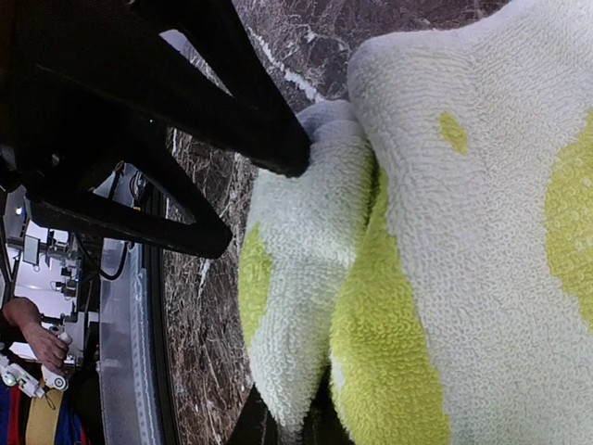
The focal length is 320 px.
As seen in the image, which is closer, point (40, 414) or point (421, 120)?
point (421, 120)

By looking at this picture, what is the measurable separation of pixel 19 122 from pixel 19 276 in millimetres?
3929

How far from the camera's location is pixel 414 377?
0.05 metres

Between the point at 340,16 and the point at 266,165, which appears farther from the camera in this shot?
the point at 340,16

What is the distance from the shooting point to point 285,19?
0.18 meters

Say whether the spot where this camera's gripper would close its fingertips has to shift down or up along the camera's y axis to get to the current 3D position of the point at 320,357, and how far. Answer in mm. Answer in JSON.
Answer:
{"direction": "up", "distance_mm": 20}

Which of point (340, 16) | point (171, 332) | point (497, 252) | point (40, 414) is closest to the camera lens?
point (497, 252)

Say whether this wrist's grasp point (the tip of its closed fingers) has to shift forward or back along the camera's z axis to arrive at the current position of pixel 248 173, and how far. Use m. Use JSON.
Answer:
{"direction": "forward", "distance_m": 0.079}

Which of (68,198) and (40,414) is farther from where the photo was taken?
(40,414)

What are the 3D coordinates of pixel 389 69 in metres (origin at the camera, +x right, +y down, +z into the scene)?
(0.023, -0.035, 0.063)

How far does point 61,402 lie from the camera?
0.66 metres

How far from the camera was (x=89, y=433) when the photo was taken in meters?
0.67

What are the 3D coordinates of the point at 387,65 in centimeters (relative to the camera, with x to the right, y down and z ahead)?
(2.3, -3.6, 6.4)

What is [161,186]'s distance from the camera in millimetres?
125

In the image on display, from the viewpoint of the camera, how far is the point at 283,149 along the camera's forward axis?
0.08 meters

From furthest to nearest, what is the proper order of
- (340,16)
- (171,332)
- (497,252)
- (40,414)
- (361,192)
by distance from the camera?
1. (40,414)
2. (171,332)
3. (340,16)
4. (361,192)
5. (497,252)

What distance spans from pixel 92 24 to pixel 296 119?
0.06 metres

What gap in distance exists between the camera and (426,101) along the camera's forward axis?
0.06 metres

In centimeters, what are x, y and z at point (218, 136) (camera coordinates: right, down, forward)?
(-1.6, -2.0, 6.9)

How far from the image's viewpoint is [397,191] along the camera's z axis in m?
0.06

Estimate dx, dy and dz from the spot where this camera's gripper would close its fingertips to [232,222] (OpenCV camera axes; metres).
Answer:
(-0.032, -0.053, 0.083)

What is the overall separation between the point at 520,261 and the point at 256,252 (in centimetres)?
6.4

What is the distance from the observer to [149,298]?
293 mm

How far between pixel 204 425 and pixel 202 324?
0.07 meters

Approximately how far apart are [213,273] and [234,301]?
3.2cm

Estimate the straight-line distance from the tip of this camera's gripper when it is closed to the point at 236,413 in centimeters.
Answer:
6.9
